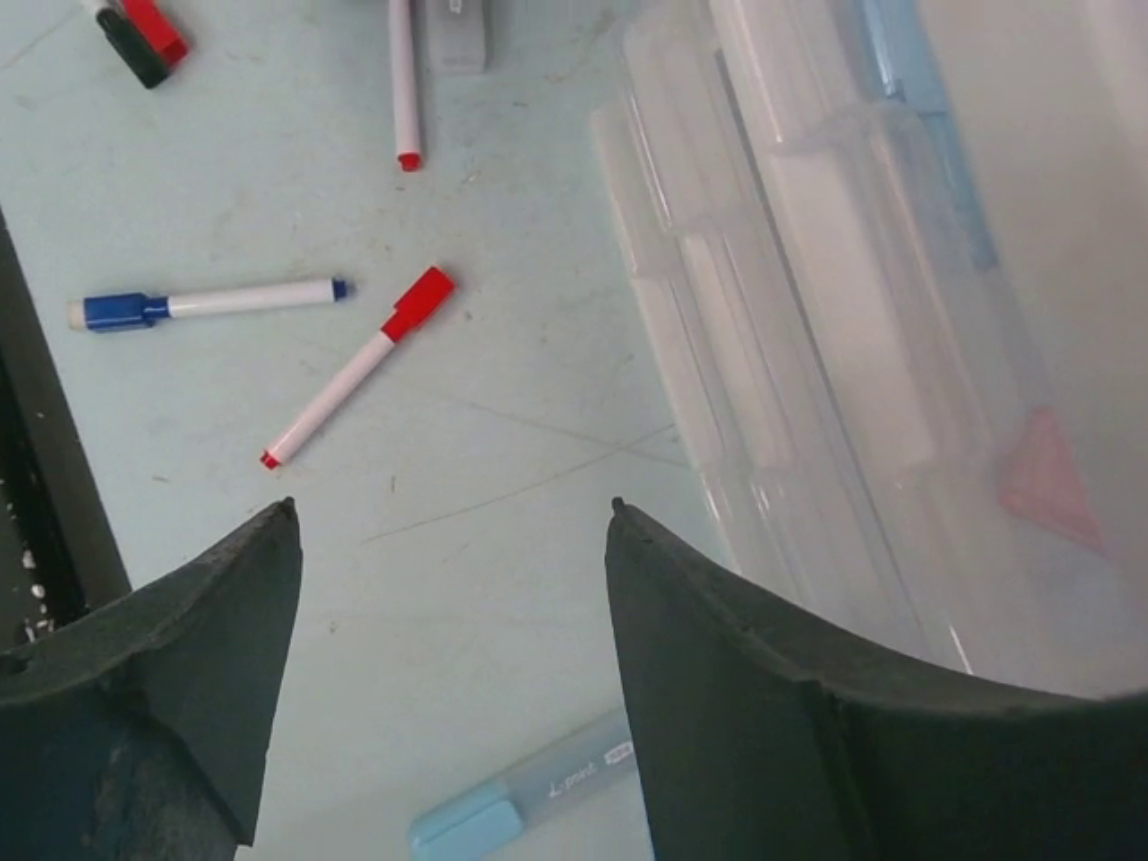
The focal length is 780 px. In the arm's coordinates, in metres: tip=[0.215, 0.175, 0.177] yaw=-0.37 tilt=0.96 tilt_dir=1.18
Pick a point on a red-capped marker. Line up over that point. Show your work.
Red-capped marker: pixel (429, 291)
Where the gripper would land: (442, 501)
Error right in the picture ≈ -0.006 m
Error up in the picture ≈ 0.084 m
Picture right, in the arm's axes = (cos(yaw), sin(yaw)) = (cos(-0.37), sin(-0.37)) = (0.932, -0.362)
Picture up, in the arm's axes = (-sin(yaw), cos(yaw)) = (0.362, 0.932)
Move = error right × picture right + error up × picture up = -0.006 × (0.932, -0.362) + 0.084 × (0.362, 0.932) = (0.025, 0.080) m
Target = tip + move = (0.215, 0.175) + (0.025, 0.080) = (0.240, 0.255) m
Length of the move = √(0.025² + 0.080²) = 0.084 m
Lined up already (within 0.02 m)? 0.084 ≥ 0.02, so no
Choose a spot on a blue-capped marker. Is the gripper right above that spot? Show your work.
Blue-capped marker: pixel (119, 313)
Where the gripper would land: (442, 501)
Error right in the picture ≈ -0.130 m
Error up in the picture ≈ 0.074 m
Picture right, in the arm's axes = (cos(yaw), sin(yaw)) = (cos(-0.37), sin(-0.37)) = (0.932, -0.362)
Picture up, in the arm's axes = (-sin(yaw), cos(yaw)) = (0.362, 0.932)
Move = error right × picture right + error up × picture up = -0.130 × (0.932, -0.362) + 0.074 × (0.362, 0.932) = (-0.094, 0.116) m
Target = tip + move = (0.215, 0.175) + (-0.094, 0.116) = (0.121, 0.291) m
Length of the move = √((-0.094)² + 0.116²) = 0.149 m
Lined up (within 0.02 m)? 0.149 ≥ 0.02, so no
